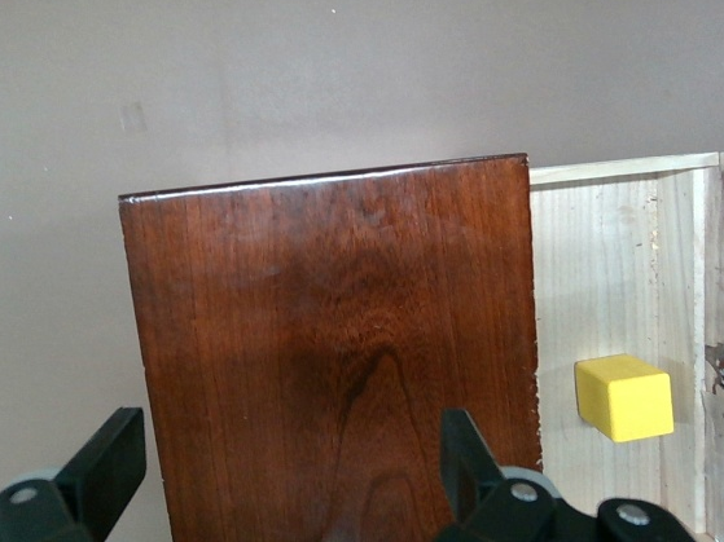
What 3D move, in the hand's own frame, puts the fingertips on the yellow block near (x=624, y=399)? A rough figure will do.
right: 0.24 metres, down: 0.08 metres, forward: 0.21 metres
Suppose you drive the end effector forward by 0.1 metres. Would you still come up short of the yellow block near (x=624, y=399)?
yes
